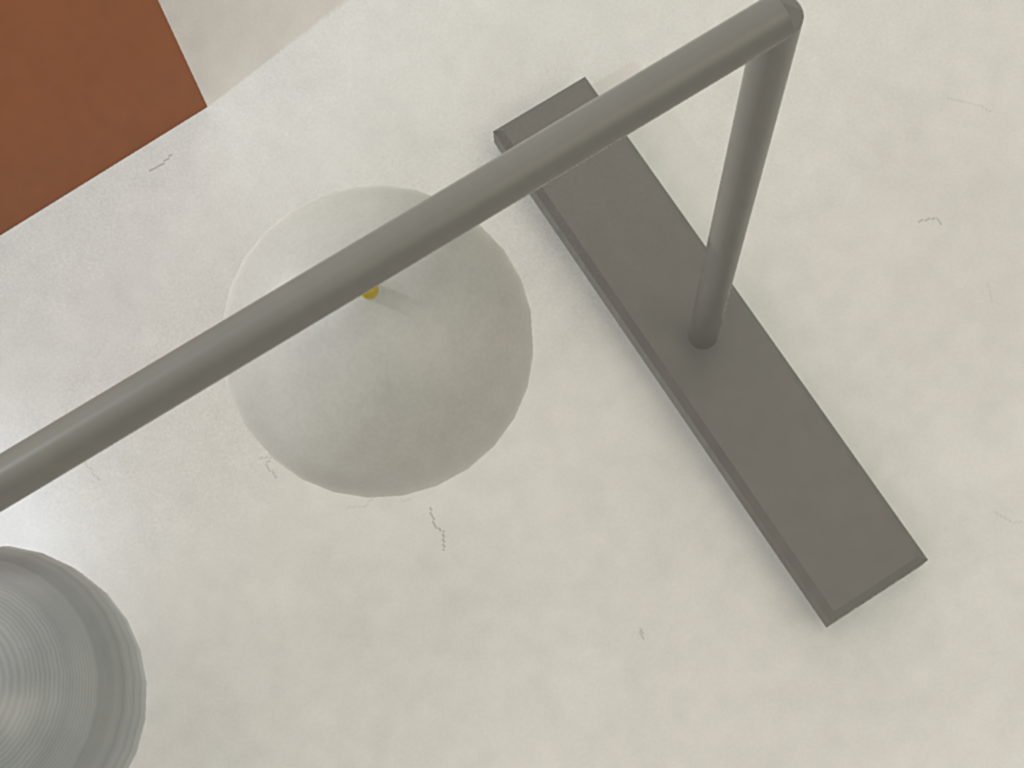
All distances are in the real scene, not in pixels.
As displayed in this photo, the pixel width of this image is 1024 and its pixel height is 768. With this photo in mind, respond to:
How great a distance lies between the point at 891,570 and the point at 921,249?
9.2 centimetres

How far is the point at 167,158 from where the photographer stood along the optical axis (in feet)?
1.626

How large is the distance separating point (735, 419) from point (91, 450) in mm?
220

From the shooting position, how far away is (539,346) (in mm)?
477

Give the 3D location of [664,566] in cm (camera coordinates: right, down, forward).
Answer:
(4.0, 4.7, 46.0)

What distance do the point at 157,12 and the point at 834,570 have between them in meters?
0.221

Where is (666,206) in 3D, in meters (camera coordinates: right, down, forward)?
(0.041, -0.048, 0.474)

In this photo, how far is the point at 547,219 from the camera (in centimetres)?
48.4

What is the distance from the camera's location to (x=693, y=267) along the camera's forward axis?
1.539 feet

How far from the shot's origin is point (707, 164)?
490mm

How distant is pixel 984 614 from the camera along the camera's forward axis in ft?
1.489

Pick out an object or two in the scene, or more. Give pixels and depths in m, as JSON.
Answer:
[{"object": "ball", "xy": [386, 355], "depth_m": 0.295}]

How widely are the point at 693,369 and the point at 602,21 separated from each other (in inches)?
4.32

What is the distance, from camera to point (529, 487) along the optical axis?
0.467 m

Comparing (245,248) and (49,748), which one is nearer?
(49,748)

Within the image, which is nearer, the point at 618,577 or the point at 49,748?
the point at 49,748

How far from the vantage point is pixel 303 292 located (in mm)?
279

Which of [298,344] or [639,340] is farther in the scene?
[639,340]
